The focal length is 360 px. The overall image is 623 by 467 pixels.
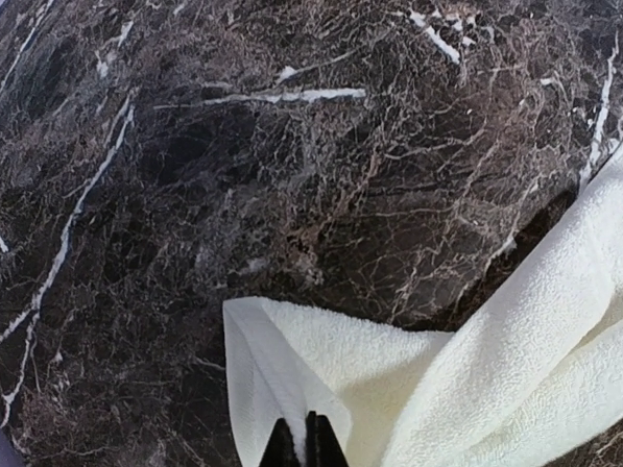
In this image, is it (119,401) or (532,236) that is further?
(119,401)

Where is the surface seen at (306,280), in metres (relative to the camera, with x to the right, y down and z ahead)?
(-0.002, 0.022, 0.164)

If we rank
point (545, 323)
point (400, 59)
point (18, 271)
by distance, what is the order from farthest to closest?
1. point (18, 271)
2. point (400, 59)
3. point (545, 323)

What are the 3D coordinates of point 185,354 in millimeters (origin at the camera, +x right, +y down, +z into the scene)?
(-65, 62, 169)

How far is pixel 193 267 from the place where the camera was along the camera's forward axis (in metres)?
0.172

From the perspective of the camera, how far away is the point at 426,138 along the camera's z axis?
161 millimetres

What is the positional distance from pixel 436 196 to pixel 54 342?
0.240 metres

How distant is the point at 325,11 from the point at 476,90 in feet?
0.301

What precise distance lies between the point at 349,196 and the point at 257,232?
46 millimetres

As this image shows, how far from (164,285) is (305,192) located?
0.283 feet

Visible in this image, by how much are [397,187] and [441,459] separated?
0.130 meters

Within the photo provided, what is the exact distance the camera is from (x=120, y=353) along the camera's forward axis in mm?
174

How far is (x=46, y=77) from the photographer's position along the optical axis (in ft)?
0.653

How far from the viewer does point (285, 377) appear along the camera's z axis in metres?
0.153

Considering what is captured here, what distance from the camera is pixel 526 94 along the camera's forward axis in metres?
0.156

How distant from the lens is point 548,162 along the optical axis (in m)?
0.152

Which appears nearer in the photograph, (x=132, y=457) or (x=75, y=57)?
(x=132, y=457)

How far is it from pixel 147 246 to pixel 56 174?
9.2cm

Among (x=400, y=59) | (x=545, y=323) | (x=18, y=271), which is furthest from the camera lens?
(x=18, y=271)

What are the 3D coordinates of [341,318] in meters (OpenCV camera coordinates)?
(0.014, 0.039, 0.160)

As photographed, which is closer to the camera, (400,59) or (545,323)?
(545,323)

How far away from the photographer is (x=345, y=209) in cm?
16.4

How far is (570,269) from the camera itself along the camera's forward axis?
5.17 inches
